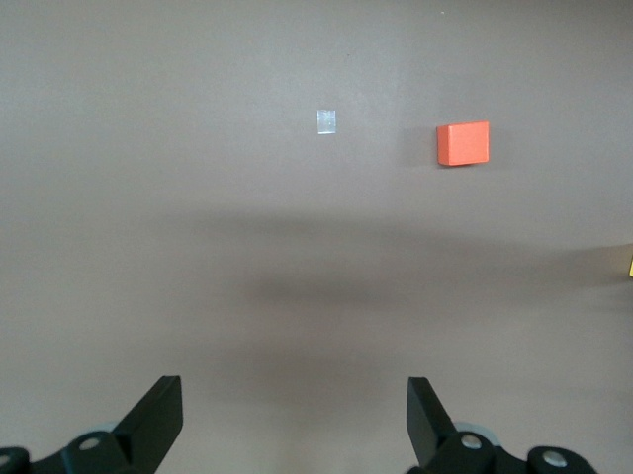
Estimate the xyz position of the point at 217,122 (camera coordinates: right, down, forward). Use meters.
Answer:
(-0.139, -0.161, 0.518)

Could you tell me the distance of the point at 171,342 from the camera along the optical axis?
592mm

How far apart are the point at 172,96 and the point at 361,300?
1.277 ft

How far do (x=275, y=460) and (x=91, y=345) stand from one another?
354 millimetres

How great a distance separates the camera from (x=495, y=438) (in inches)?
24.56

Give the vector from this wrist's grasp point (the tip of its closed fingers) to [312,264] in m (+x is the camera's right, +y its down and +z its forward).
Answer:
(-0.001, -0.029, 0.397)

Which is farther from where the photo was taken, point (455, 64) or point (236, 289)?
point (236, 289)

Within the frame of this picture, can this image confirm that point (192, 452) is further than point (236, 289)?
Yes

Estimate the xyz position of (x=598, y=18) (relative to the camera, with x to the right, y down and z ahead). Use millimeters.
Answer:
(353, -282, 482)

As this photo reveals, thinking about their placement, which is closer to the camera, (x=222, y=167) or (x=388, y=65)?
(x=388, y=65)

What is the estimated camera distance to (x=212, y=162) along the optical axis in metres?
0.53

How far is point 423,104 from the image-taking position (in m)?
0.51

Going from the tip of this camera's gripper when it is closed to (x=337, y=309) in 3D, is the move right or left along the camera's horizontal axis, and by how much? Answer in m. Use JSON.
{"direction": "right", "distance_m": 0.038}

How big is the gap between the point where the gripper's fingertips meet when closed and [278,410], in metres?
0.50

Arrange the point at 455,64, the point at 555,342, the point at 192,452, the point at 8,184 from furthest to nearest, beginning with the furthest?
the point at 192,452
the point at 555,342
the point at 8,184
the point at 455,64

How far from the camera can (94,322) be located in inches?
23.10

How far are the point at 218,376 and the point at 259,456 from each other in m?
0.16

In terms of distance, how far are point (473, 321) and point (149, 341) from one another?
49.8 centimetres

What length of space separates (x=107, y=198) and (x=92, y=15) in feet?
0.78

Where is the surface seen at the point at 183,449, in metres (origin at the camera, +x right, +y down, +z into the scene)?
(-0.229, 0.351, 0.639)

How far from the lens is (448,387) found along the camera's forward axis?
0.60m

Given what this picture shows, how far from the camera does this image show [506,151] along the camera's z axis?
20.53 inches

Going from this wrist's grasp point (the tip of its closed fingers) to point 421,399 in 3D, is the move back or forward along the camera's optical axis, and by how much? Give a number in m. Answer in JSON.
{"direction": "back", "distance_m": 0.034}

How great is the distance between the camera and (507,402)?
61.0 cm

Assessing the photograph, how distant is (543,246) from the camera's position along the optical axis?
551 mm

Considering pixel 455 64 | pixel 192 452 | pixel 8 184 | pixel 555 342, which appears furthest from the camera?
pixel 192 452

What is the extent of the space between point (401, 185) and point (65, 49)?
0.48 metres
